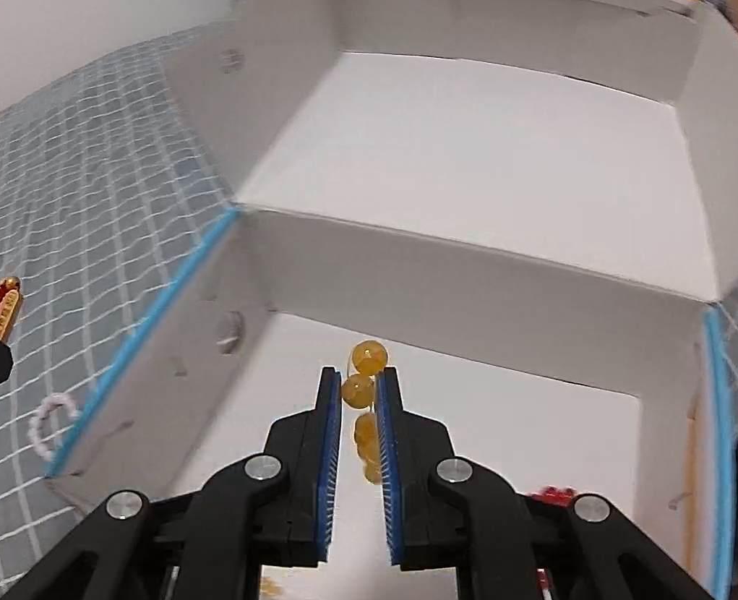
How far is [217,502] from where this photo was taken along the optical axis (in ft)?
0.214

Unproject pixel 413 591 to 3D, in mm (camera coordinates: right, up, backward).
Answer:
(29, -186, -238)

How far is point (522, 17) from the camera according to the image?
319mm

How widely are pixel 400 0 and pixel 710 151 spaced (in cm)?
29.7

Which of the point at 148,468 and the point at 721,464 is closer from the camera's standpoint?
the point at 721,464

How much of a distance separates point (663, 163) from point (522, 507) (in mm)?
330

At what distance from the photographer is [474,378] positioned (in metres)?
0.337

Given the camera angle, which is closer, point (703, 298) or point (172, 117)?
point (703, 298)

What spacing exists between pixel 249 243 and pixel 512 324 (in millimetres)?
201

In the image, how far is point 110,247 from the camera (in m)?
0.484

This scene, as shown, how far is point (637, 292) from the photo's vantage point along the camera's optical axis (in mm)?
239

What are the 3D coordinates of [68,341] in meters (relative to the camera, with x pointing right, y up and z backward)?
(-0.303, -0.046, -0.375)

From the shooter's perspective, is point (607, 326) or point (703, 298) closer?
point (703, 298)

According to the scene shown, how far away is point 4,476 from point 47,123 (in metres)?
0.802

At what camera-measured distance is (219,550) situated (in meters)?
0.054

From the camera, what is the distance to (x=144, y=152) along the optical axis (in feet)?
2.126

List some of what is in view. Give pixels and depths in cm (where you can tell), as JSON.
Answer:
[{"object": "yellow bead bracelet", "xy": [360, 390]}, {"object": "box", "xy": [495, 418], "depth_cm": 31.4}]

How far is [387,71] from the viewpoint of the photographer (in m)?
0.373
